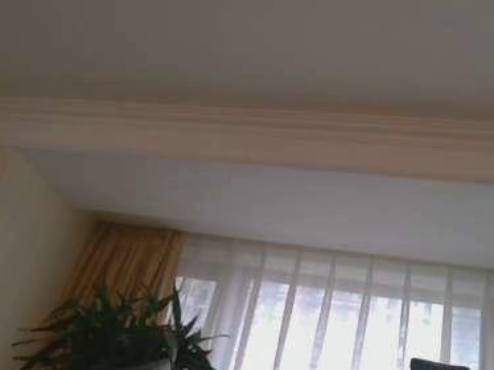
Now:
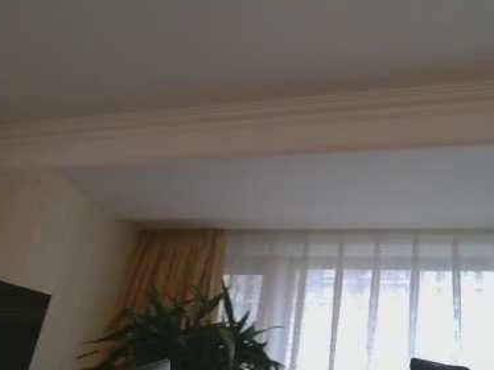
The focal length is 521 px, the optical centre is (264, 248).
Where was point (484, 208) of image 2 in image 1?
[439, 242]
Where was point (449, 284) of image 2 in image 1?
[398, 312]
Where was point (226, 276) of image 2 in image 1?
[179, 279]
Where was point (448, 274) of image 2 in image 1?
[398, 302]
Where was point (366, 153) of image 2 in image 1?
[332, 174]
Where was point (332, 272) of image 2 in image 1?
[286, 287]
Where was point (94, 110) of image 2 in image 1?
[64, 93]
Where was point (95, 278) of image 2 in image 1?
[43, 264]
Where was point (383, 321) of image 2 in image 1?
[330, 342]
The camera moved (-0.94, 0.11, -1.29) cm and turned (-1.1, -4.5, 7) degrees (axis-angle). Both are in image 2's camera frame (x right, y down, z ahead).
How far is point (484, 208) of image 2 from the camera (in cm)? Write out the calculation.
Same point in image 1: (439, 242)
Lens distortion: small
With the camera's turn undone = (439, 242) rotated by (1.1, 4.5, -7) degrees = (483, 207)
Disparity in x = 483 - 484 = -1 px, too small to triangulate
Depth by eye ≈ 218.3 cm
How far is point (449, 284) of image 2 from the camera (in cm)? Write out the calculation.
Same point in image 1: (398, 312)
Lens distortion: small
With the camera's turn undone = (398, 312) rotated by (1.1, 4.5, -7) degrees = (449, 284)
Disparity in x = 449 - 449 = 0 px, too small to triangulate
Depth by eye ≈ 246.5 cm
